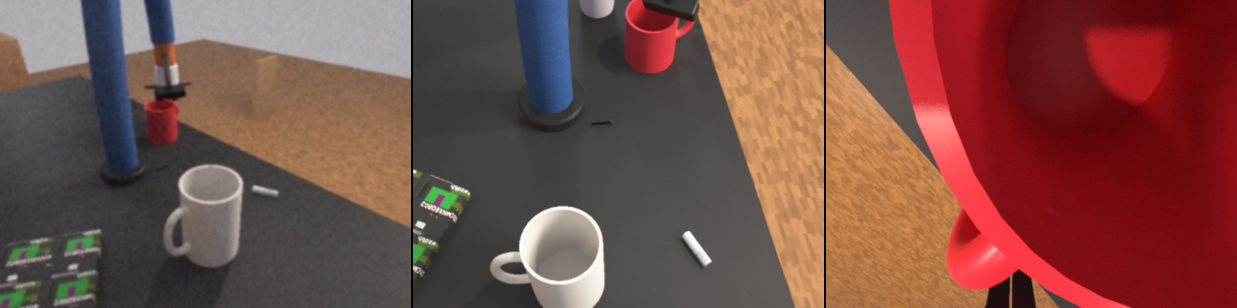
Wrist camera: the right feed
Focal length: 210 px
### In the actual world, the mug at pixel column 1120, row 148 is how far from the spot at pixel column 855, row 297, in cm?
Around 232.4 cm, point to point.

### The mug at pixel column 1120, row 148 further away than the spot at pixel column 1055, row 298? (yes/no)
no

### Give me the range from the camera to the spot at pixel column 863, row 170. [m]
Its depth is about 1.097 m.

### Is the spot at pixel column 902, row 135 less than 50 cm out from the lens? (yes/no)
no

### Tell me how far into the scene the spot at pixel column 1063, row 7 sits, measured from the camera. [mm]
Approximately 81 mm.

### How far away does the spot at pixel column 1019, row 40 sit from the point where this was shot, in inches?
It's roughly 3.3 in from the lens.

